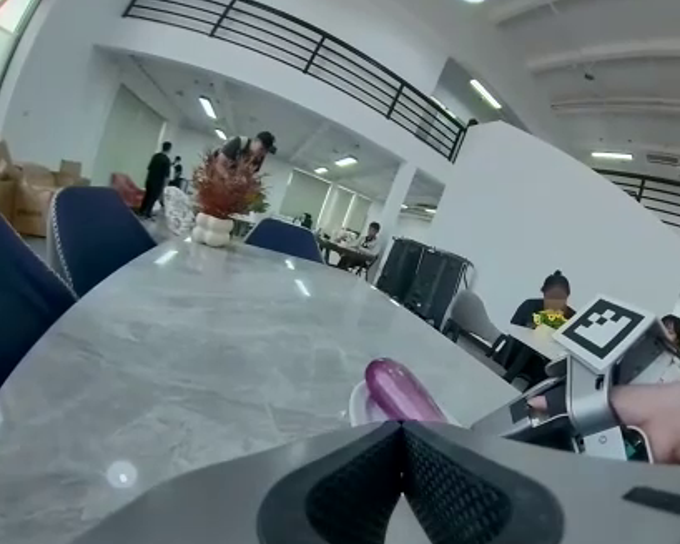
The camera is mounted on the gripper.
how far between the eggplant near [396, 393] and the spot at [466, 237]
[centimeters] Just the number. 398.0
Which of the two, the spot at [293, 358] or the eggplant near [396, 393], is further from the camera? spot at [293, 358]
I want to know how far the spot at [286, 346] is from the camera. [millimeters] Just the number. 335
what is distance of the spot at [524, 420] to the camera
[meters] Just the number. 0.145
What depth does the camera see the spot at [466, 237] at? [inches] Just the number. 143.3
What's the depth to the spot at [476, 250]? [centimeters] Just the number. 339.6
